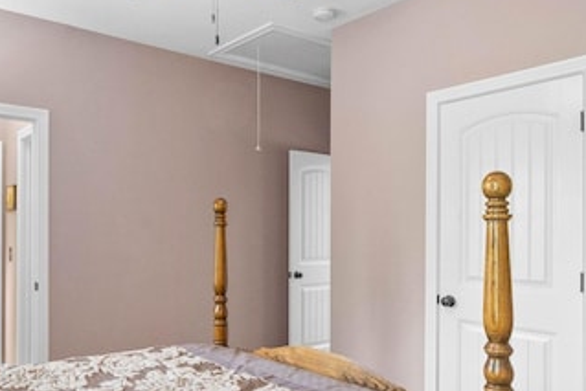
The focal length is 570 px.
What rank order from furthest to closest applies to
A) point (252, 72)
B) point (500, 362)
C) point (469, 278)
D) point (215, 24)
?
1. point (252, 72)
2. point (215, 24)
3. point (469, 278)
4. point (500, 362)

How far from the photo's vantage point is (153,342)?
401 centimetres

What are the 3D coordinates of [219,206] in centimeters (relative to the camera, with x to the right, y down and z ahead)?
(-38, 6, 285)

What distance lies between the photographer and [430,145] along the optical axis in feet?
11.0

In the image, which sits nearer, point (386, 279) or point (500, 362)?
point (500, 362)

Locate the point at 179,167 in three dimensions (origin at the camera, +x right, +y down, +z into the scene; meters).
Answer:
(-0.88, -0.21, 4.26)

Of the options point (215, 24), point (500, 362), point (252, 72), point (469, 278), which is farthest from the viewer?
point (252, 72)

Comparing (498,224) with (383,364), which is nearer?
(498,224)

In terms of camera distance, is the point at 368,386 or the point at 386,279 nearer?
the point at 368,386

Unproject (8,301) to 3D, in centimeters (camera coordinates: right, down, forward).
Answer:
(-243, 91, 453)

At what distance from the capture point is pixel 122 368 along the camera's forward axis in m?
2.08

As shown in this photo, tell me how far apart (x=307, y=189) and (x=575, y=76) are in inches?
102

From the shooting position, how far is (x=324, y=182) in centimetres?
527

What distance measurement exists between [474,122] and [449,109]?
0.56 ft

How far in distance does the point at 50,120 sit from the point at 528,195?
2824mm

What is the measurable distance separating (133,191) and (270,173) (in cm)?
133

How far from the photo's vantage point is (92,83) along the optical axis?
3.80m

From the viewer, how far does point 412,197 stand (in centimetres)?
344

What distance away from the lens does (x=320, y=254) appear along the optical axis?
5.15 m

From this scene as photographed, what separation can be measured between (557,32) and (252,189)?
2513mm

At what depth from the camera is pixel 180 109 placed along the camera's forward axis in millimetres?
4314

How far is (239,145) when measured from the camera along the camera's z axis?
4.68 m

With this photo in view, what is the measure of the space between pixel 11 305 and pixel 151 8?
2.73 meters
